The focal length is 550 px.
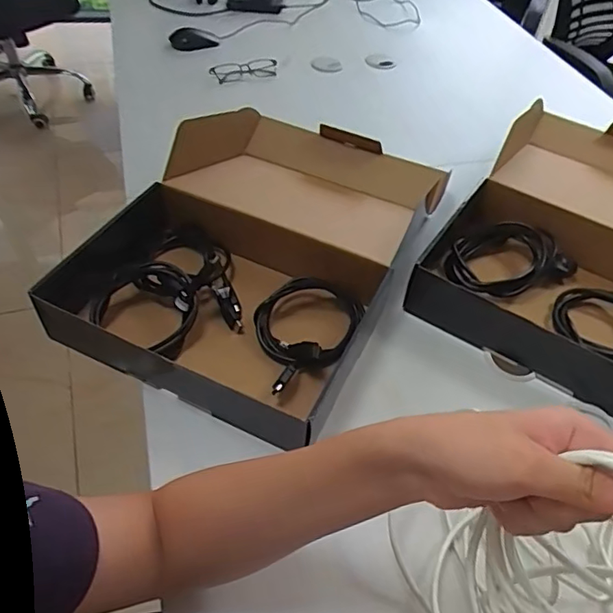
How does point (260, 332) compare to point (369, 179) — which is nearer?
point (260, 332)

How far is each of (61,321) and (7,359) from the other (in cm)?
111.3

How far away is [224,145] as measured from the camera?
2.819 ft

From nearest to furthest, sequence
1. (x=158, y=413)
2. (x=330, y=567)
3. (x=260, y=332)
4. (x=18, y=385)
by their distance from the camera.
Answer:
1. (x=330, y=567)
2. (x=158, y=413)
3. (x=260, y=332)
4. (x=18, y=385)

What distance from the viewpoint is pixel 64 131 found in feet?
8.608

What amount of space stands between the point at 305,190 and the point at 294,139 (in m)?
0.094

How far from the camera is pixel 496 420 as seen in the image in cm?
29.9

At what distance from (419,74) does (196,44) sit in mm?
475

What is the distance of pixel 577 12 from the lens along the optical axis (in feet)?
5.724

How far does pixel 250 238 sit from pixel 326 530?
1.402 feet

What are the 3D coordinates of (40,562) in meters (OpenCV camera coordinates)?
(-0.167, 0.161, 0.343)

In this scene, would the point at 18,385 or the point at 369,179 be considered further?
the point at 18,385

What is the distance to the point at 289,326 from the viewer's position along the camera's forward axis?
671 millimetres

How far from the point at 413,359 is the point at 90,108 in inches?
94.07

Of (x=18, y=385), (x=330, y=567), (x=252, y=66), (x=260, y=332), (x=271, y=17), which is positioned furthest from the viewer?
(x=18, y=385)

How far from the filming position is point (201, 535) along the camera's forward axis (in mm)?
389

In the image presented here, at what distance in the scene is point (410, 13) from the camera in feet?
4.476

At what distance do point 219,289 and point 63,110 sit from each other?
2317 mm

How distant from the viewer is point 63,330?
0.604 meters

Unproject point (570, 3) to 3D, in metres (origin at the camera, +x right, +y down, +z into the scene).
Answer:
(0.828, -0.949, 1.711)

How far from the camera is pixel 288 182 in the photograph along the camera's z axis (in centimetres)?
88.2

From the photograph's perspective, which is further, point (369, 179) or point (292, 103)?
point (292, 103)

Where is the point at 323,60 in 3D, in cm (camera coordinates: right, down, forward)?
(3.7, -51.5, 114.4)
